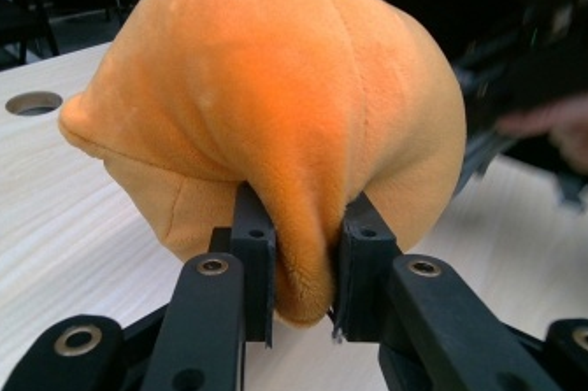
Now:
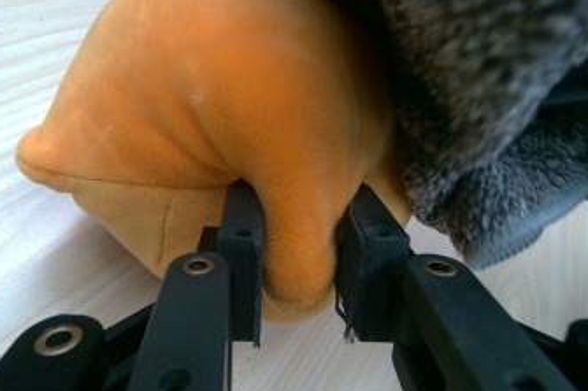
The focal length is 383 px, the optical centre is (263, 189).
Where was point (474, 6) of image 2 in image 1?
moved
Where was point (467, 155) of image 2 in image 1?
moved
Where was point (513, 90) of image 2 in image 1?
moved
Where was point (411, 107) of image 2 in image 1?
moved
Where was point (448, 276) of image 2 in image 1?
on the gripper
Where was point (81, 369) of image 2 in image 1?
on the gripper
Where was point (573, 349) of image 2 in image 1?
on the gripper
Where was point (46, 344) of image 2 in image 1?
on the gripper
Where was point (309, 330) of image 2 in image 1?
out of view
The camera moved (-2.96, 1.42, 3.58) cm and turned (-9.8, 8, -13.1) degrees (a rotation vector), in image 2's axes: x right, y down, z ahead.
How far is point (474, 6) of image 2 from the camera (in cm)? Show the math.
Same point in image 1: it moved, so can't triangulate
Depth by eye ≈ 6.6 cm
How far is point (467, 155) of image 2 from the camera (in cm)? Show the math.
Same point in image 1: it moved, so can't triangulate
Depth by eye ≈ 8.7 cm
